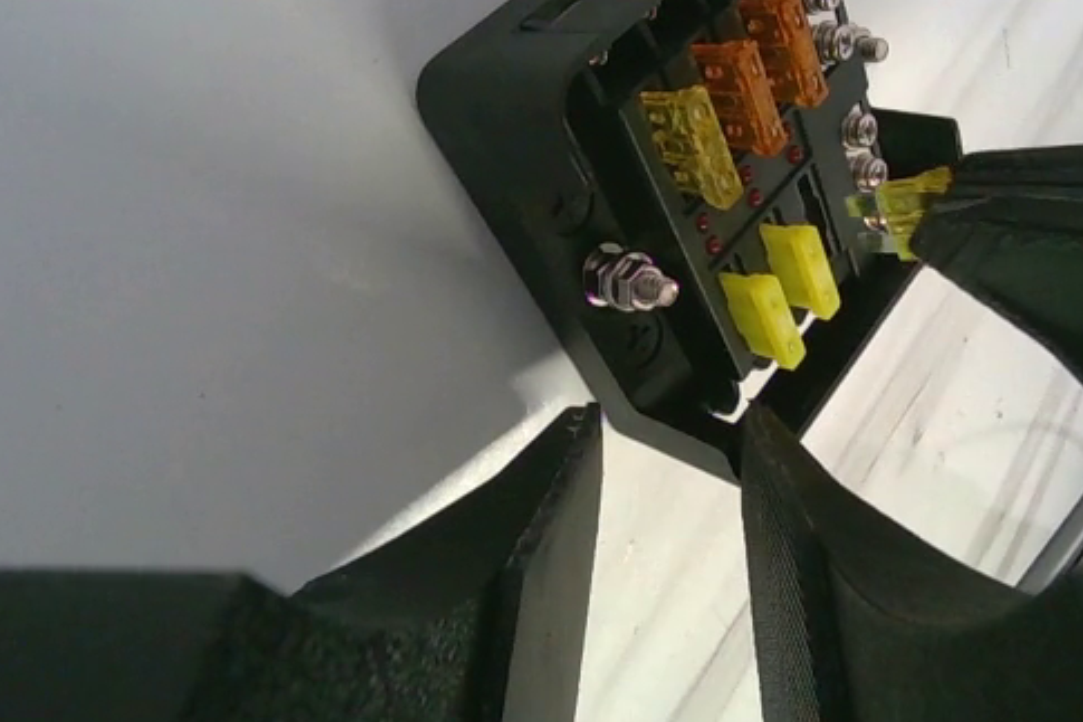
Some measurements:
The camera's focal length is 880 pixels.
- Need to know how long the small yellow fuse at 686,137 is before moving on. Give it in meters. Digits only.
= 0.018
- what depth is the small yellow fuse at 686,137 at
Give it in meters. Digits only.
= 0.124
